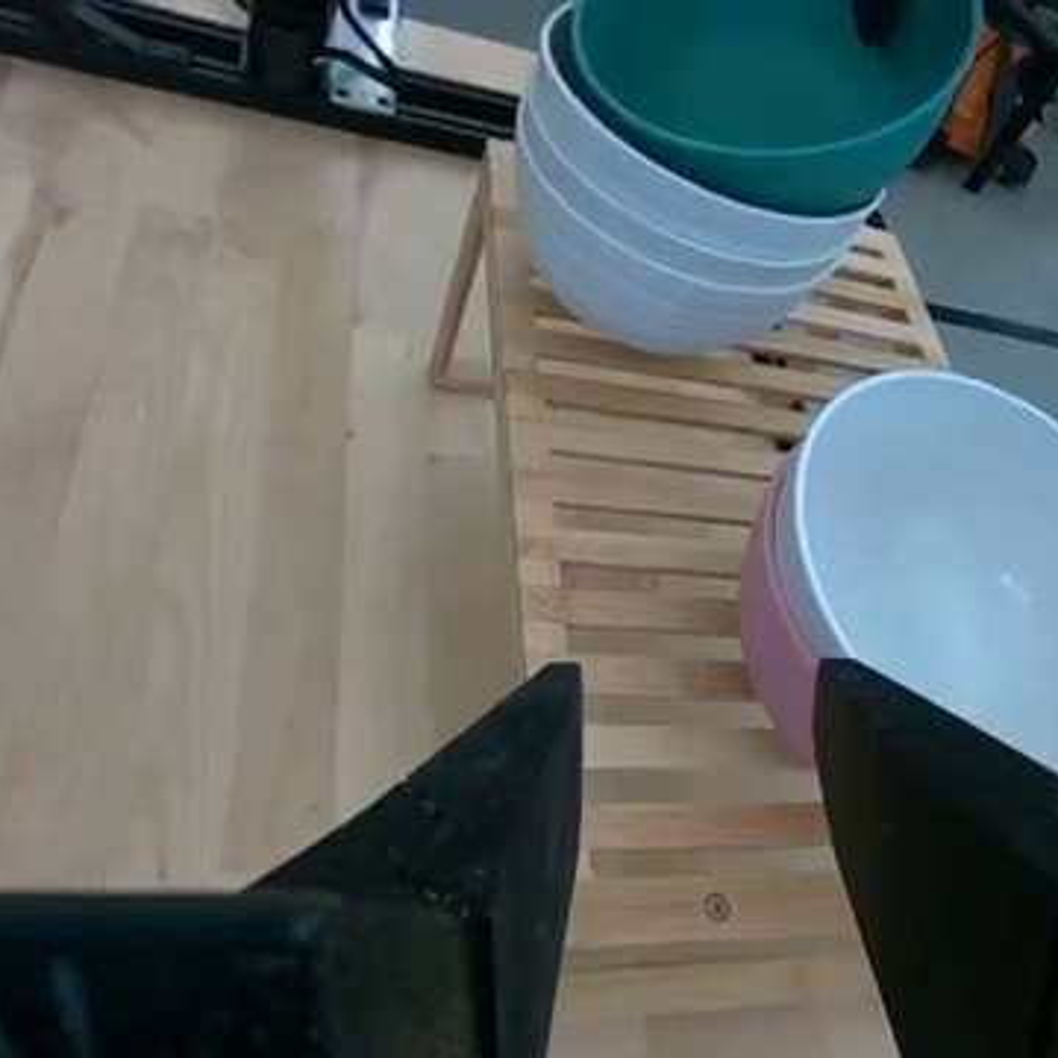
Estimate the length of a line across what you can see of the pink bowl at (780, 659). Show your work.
Physical size: about 7.9 cm
Edges: (761, 504), (789, 747)
Apparent size = sqrt((789 - 761)^2 + (747 - 504)^2) = 245 px
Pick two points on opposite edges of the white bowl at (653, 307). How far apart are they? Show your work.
Physical size: about 11.5 cm
Edges: (521, 212), (764, 330)
Apparent size = sqrt((764 - 521)^2 + (330 - 212)^2) = 270 px
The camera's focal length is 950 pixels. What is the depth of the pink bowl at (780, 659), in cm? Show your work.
Depth = focal length * physical size / apparent size = 950 * 7.9 / 245 = 30.6 cm
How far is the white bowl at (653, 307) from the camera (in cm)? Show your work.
Depth = focal length * physical size / apparent size = 950 * 11.5 / 270 = 40.5 cm
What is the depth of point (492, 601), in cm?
53.3
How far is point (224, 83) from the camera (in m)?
0.688
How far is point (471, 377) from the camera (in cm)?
62.1
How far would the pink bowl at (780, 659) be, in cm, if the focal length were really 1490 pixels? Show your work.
Depth = focal length * physical size / apparent size = 1490 * 7.9 / 245 = 48.0 cm
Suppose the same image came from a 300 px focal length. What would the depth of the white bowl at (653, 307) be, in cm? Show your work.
Depth = focal length * physical size / apparent size = 300 * 11.5 / 270 = 12.8 cm
